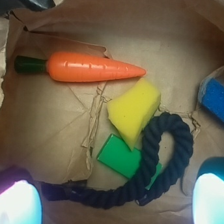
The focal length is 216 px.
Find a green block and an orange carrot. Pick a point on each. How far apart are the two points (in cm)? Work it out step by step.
Green block: at (121, 155), depth ≈ 21.2 cm
Orange carrot: at (88, 68), depth ≈ 20.9 cm
Gap across the image ≈ 9.2 cm
Depth gap = 21.2 − 20.9 = 0.3 cm
Distance = √(gap across the image² + depth gap²) = √(9.2² + 0.3²) = 9.2 cm
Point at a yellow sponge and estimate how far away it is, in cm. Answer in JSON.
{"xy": [134, 110], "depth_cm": 19.9}
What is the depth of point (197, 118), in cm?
22.6
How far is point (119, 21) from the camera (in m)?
0.224
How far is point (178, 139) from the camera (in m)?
0.214
